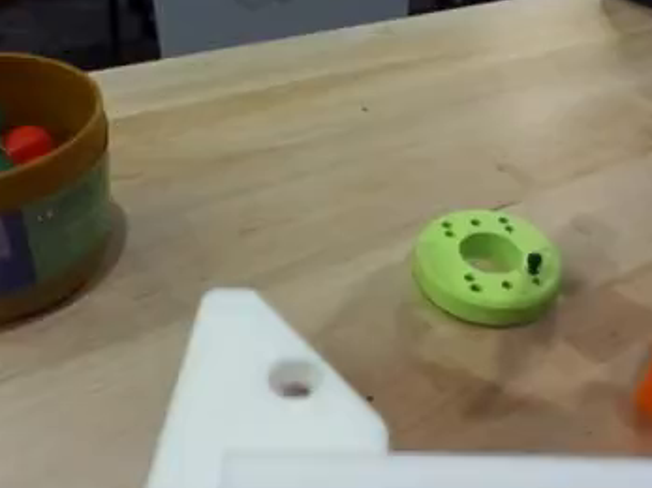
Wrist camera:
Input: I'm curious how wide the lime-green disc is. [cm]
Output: 8.5cm
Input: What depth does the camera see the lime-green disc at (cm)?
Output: 43.5cm
